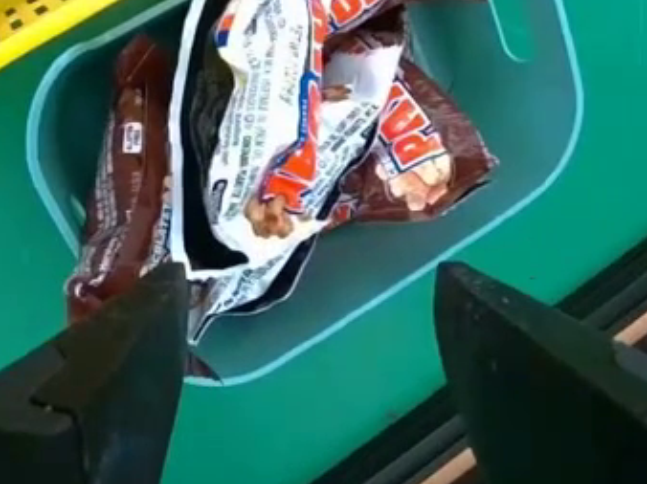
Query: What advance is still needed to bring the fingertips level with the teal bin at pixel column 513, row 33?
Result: 11.0 centimetres
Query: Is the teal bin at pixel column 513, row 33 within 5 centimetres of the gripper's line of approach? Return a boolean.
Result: false
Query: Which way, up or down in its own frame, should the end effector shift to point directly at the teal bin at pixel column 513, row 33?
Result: up
